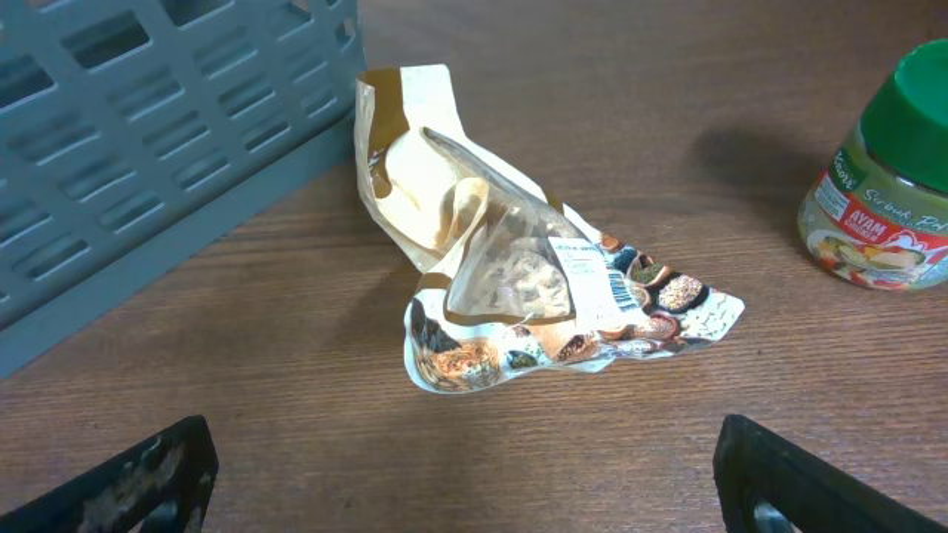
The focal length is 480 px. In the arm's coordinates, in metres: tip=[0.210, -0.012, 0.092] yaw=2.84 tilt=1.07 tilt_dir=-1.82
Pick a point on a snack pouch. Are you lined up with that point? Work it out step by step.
Snack pouch: at (541, 296)
Spot straight below the gripper: (496, 524)
Offset right in the picture ≈ 0.020 m
Offset up in the picture ≈ 0.066 m
Picture right, in the arm's axes = (cos(yaw), sin(yaw)) = (cos(2.84), sin(2.84)) = (-0.955, 0.297)
Picture up, in the arm's axes = (-sin(yaw), cos(yaw)) = (-0.297, -0.955)
Move = offset right * picture right + offset up * picture up = 0.020 * (-0.955, 0.297) + 0.066 * (-0.297, -0.955) = (-0.039, -0.057) m
Target = tip + move = (0.210, -0.012) + (-0.039, -0.057) = (0.171, -0.069) m
Distance to move = sqrt((-0.039)^2 + (-0.057)^2) = 0.069 m
Lined up (within 0.02 m)? 0.069 >= 0.02, so no
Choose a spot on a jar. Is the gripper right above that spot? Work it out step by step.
Jar: at (874, 209)
Spot straight below the gripper: (496, 524)
Offset right in the picture ≈ 0.157 m
Offset up in the picture ≈ 0.105 m
Picture right, in the arm's axes = (cos(yaw), sin(yaw)) = (cos(2.84), sin(2.84)) = (-0.955, 0.297)
Picture up, in the arm's axes = (-sin(yaw), cos(yaw)) = (-0.297, -0.955)
Move = offset right * picture right + offset up * picture up = 0.157 * (-0.955, 0.297) + 0.105 * (-0.297, -0.955) = (-0.181, -0.054) m
Target = tip + move = (0.210, -0.012) + (-0.181, -0.054) = (0.029, -0.066) m
Distance to move = sqrt((-0.181)^2 + (-0.054)^2) = 0.189 m
Lined up (within 0.02 m)? 0.189 >= 0.02, so no
